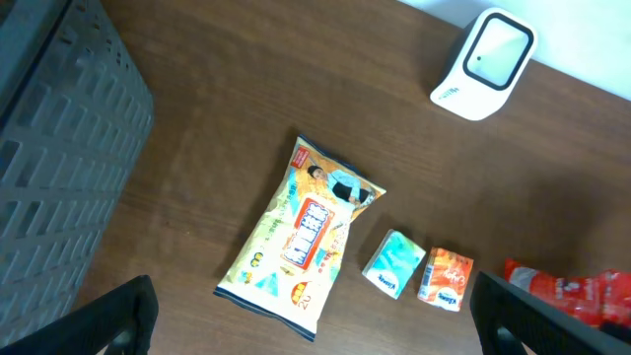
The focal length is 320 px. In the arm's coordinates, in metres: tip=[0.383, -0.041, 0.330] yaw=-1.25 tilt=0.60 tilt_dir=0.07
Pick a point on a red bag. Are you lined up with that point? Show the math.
Red bag: pixel (577, 296)
Spot straight below the gripper: (274, 235)
Offset right in the image ≈ 0.362 m
Offset up in the image ≈ -0.071 m
Image right, in the arm's axes = (cos(yaw), sin(yaw)) = (cos(-1.25), sin(-1.25)) = (0.315, -0.949)
Image up, in the arm's axes = (-sin(yaw), cos(yaw)) = (0.949, 0.315)
Move = offset right × image right + offset up × image up = 0.362 × (0.315, -0.949) + (-0.071) × (0.949, 0.315) = (0.047, -0.366) m
Target = tip + move = (0.383, -0.041) + (0.047, -0.366) = (0.430, -0.407) m
Distance to move = √(0.047² + (-0.366)²) = 0.369 m
Lined up (within 0.02 m)? 0.369 ≥ 0.02, so no
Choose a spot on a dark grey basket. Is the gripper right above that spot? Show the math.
Dark grey basket: pixel (59, 147)
Spot straight below the gripper: (274, 235)
Offset right in the image ≈ -0.159 m
Offset up in the image ≈ 0.070 m
Image right, in the arm's axes = (cos(yaw), sin(yaw)) = (cos(-1.25), sin(-1.25)) = (0.315, -0.949)
Image up, in the arm's axes = (-sin(yaw), cos(yaw)) = (0.949, 0.315)
Move = offset right × image right + offset up × image up = -0.159 × (0.315, -0.949) + 0.070 × (0.949, 0.315) = (0.016, 0.173) m
Target = tip + move = (0.383, -0.041) + (0.016, 0.173) = (0.399, 0.132) m
Distance to move = √(0.016² + 0.173²) = 0.174 m
Lined up (within 0.02 m)? 0.174 ≥ 0.02, so no
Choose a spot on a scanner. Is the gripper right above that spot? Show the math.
Scanner: pixel (486, 60)
Spot straight below the gripper: (274, 235)
Offset right in the image ≈ 0.274 m
Offset up in the image ≈ 0.232 m
Image right, in the arm's axes = (cos(yaw), sin(yaw)) = (cos(-1.25), sin(-1.25)) = (0.315, -0.949)
Image up, in the arm's axes = (-sin(yaw), cos(yaw)) = (0.949, 0.315)
Move = offset right × image right + offset up × image up = 0.274 × (0.315, -0.949) + 0.232 × (0.949, 0.315) = (0.306, -0.187) m
Target = tip + move = (0.383, -0.041) + (0.306, -0.187) = (0.689, -0.228) m
Distance to move = √(0.306² + (-0.187)²) = 0.359 m
Lined up (within 0.02 m)? 0.359 ≥ 0.02, so no
